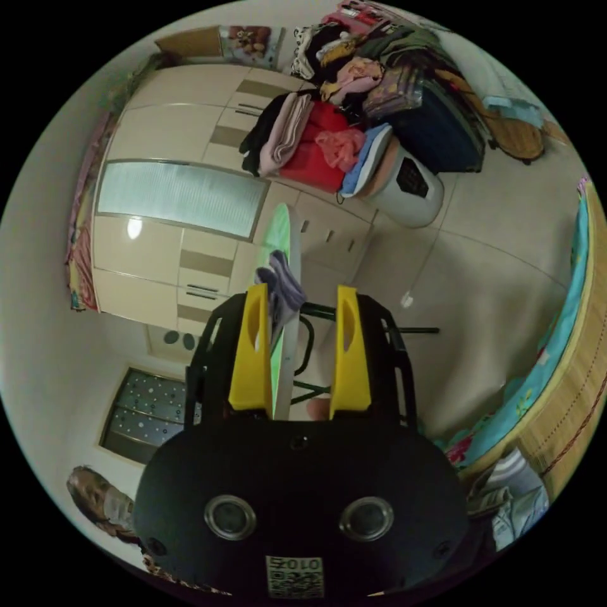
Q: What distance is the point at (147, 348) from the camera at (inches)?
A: 75.0 in
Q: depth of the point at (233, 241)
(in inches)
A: 40.9 in
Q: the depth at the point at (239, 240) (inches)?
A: 41.1 in
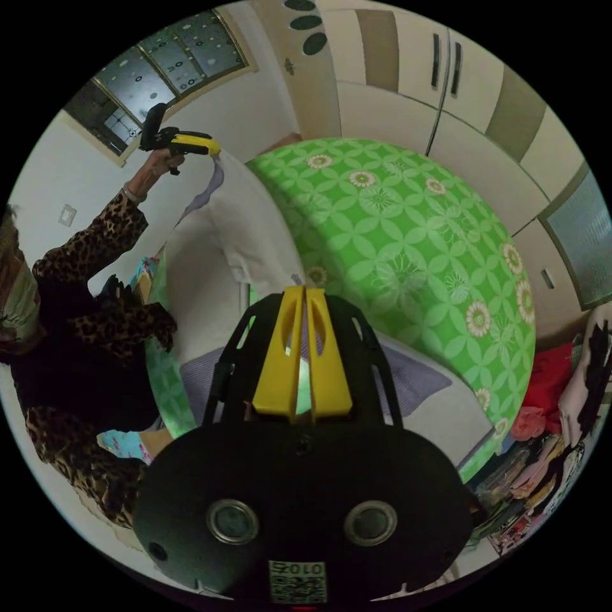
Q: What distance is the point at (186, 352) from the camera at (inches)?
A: 13.4 in
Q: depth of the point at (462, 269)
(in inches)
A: 10.1 in
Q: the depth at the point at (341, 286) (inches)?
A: 11.9 in
